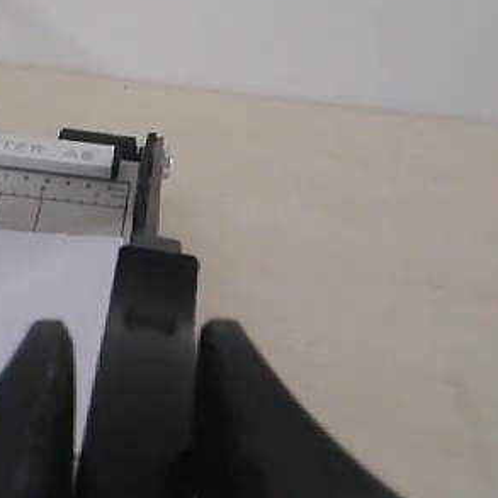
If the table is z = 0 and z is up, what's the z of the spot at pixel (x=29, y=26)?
1.1 in
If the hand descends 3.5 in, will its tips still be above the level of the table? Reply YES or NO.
YES
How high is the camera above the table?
11.5 in
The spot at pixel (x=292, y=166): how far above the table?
0.0 in
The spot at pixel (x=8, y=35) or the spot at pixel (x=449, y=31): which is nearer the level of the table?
the spot at pixel (x=8, y=35)
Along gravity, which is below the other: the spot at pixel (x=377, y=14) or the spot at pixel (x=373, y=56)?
the spot at pixel (x=373, y=56)
